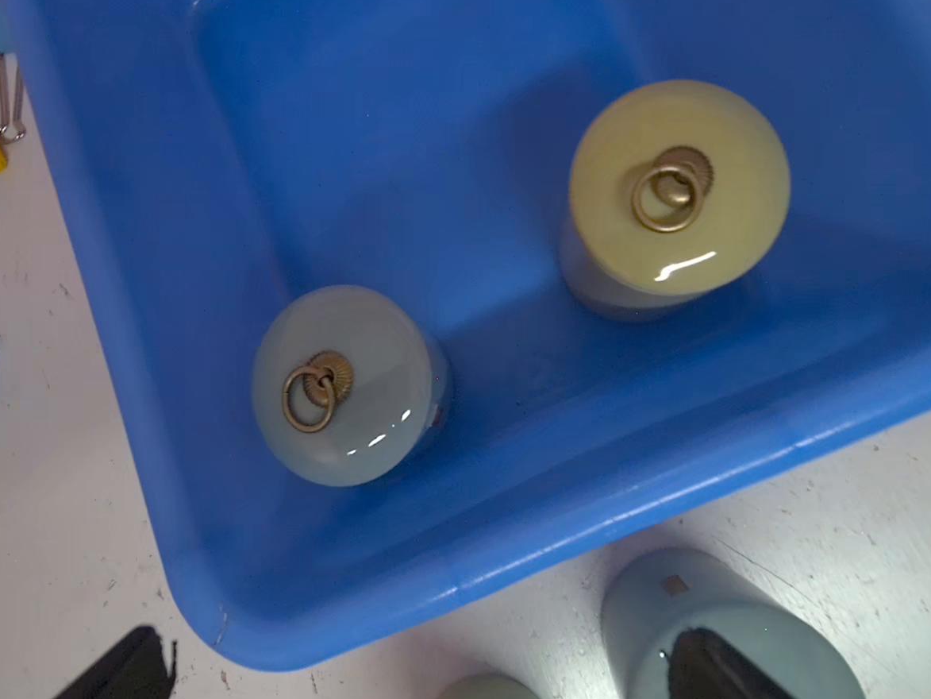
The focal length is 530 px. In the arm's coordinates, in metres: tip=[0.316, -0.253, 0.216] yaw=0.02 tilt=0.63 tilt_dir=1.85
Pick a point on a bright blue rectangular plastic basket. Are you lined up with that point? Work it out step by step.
Bright blue rectangular plastic basket: pixel (321, 79)
Spot straight below the gripper: (462, 557)
Offset right in the image ~ -0.097 m
Offset up in the image ~ 0.248 m
Image right, in the arm's axes = (cos(yaw), sin(yaw)) = (cos(0.02), sin(0.02)) = (1.000, 0.020)
Image up, in the arm's axes = (-sin(yaw), cos(yaw)) = (-0.020, 1.000)
Move = offset right * image right + offset up * image up = -0.097 * (1.000, 0.020) + 0.248 * (-0.020, 1.000) = (-0.102, 0.246) m
Target = tip + move = (0.316, -0.253) + (-0.102, 0.246) = (0.214, -0.007) m
Distance to move = sqrt((-0.102)**2 + 0.246**2) = 0.266 m
Lined up (within 0.02 m)? 0.266 >= 0.02, so no
